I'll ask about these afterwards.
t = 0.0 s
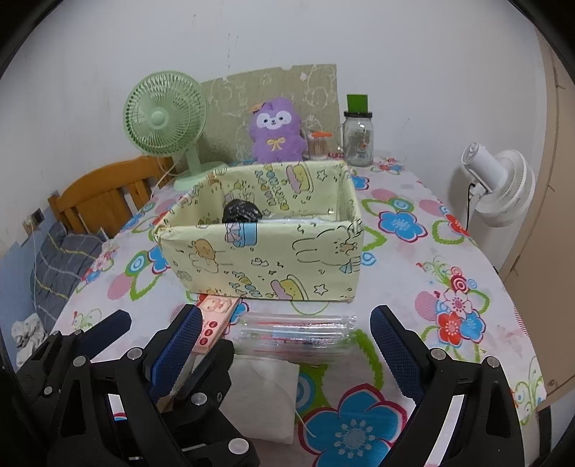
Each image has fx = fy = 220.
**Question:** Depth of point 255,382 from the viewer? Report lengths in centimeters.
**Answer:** 14.3 cm

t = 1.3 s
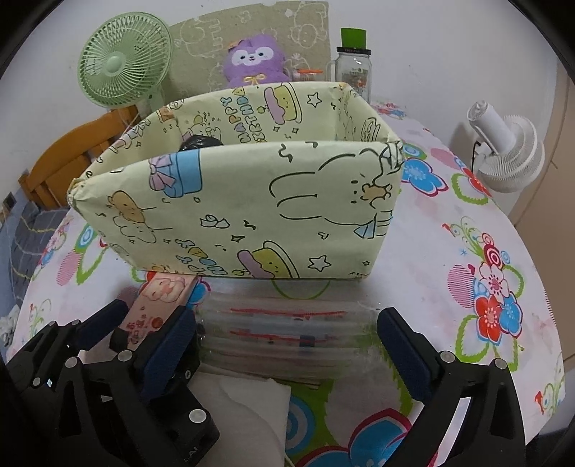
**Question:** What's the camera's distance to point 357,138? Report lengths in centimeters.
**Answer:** 11.7 cm

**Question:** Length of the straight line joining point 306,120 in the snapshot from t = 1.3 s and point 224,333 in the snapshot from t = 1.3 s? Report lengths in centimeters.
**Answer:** 19.4 cm

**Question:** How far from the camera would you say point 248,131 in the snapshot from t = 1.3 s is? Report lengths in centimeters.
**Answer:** 20.2 cm

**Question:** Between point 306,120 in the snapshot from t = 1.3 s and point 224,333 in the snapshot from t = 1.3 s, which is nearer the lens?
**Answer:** point 224,333 in the snapshot from t = 1.3 s

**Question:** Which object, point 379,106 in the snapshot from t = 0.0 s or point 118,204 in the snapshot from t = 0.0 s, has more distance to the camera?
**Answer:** point 118,204 in the snapshot from t = 0.0 s

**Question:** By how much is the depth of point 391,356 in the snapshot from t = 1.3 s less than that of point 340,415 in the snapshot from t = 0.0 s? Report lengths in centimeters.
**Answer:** 4.6 cm

